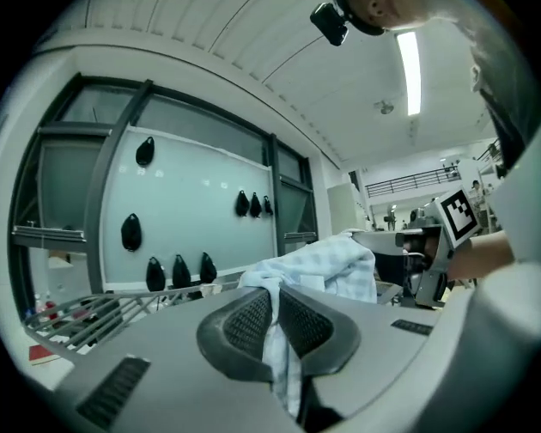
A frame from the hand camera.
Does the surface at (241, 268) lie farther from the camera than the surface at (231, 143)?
no
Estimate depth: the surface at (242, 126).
1.53m
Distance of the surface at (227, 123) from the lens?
1.40m
